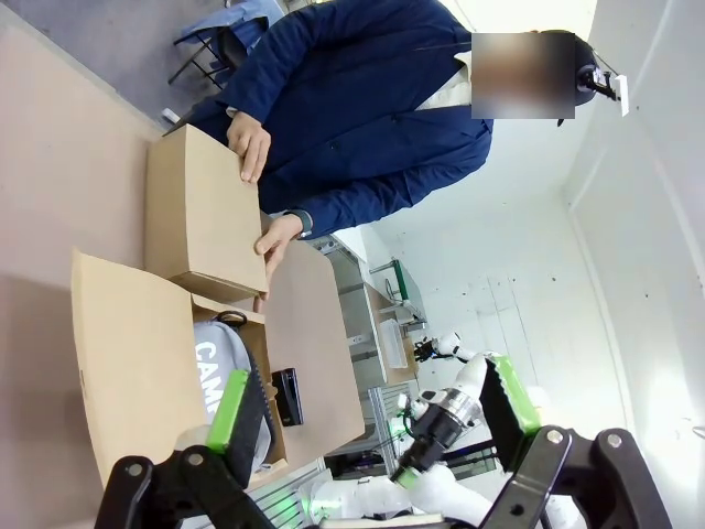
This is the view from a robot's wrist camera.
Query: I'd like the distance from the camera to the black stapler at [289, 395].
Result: approx. 0.77 meters
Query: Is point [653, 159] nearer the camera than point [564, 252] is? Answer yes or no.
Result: yes
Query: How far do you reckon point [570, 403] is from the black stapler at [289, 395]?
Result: approx. 3.24 meters
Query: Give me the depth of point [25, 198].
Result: approx. 0.33 meters
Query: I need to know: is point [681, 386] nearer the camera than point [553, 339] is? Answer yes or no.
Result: yes
